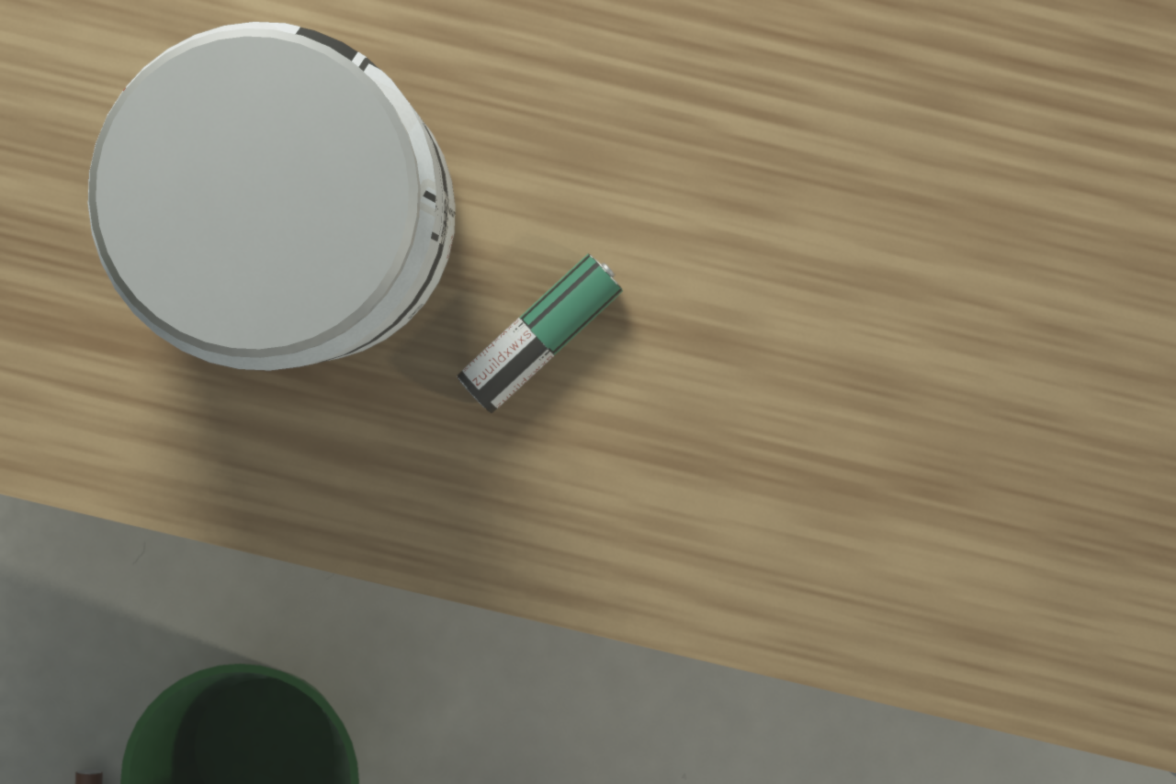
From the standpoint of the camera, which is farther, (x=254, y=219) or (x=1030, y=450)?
(x=1030, y=450)

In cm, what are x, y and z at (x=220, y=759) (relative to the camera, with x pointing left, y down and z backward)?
(14.3, 14.3, -108.0)

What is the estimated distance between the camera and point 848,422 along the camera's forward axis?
774 millimetres

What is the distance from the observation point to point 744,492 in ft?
2.540

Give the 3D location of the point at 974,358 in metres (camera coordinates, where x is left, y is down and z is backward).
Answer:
(-0.107, -0.009, -0.773)

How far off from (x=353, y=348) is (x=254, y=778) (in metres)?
0.431

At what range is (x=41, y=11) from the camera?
76.9 centimetres

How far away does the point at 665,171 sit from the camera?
0.771 m

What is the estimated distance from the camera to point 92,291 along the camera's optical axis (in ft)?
2.530

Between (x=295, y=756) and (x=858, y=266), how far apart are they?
0.402 meters

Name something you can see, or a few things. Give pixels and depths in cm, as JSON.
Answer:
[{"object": "battery", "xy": [540, 332], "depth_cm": 75.8}]

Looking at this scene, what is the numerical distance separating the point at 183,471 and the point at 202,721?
326 mm

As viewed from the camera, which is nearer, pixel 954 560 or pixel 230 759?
pixel 954 560

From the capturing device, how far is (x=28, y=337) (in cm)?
77.2

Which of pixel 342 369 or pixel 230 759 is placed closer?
pixel 342 369

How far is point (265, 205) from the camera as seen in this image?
0.634 m

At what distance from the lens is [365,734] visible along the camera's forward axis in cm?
108.4

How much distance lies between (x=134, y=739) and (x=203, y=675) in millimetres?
34
